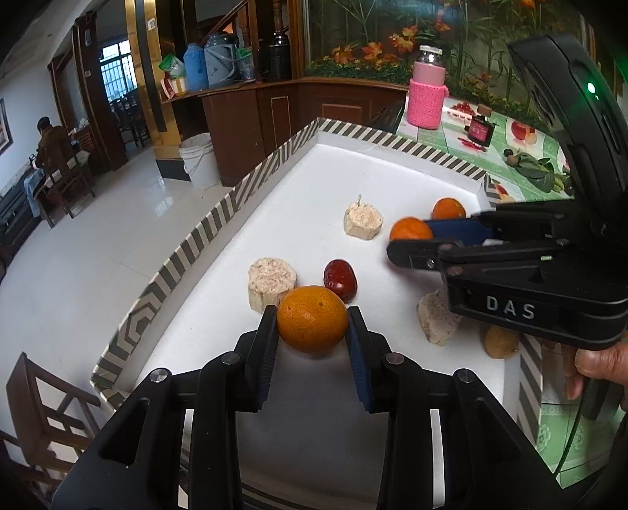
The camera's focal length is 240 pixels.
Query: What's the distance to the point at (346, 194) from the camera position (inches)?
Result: 8.7in
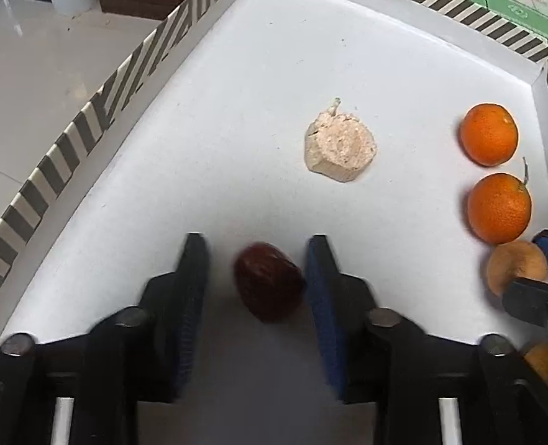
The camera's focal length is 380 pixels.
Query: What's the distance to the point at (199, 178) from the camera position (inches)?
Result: 6.0in
